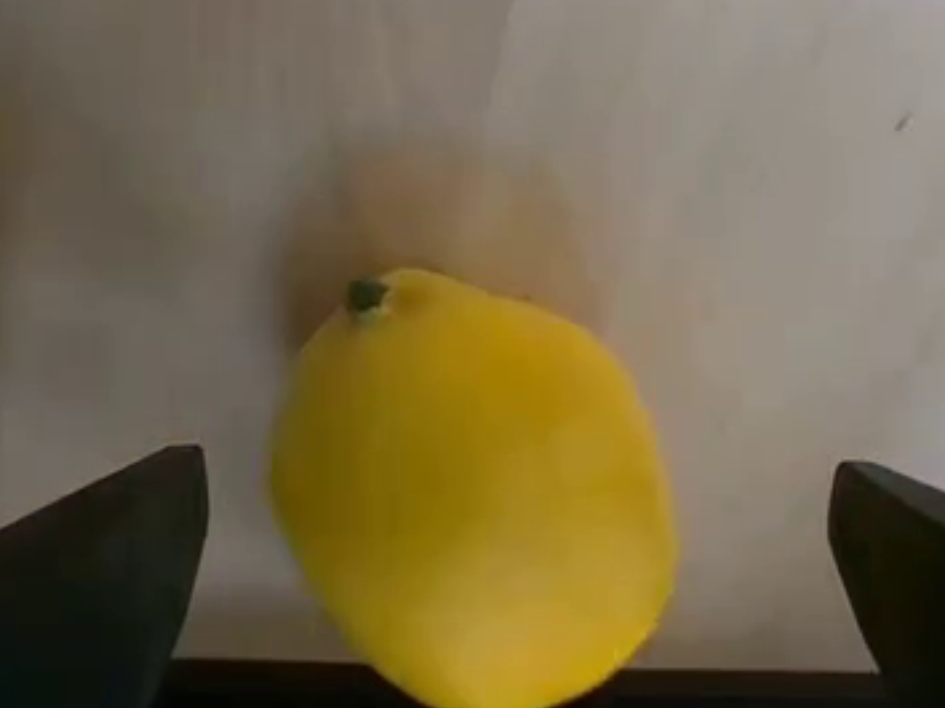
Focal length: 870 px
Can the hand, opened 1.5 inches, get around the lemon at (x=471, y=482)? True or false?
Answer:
false
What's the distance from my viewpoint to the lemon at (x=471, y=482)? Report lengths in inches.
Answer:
about 4.3 inches
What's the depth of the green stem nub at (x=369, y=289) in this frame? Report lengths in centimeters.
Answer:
about 11.4 centimeters
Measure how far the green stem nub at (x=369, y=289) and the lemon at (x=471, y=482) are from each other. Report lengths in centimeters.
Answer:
about 2.8 centimeters
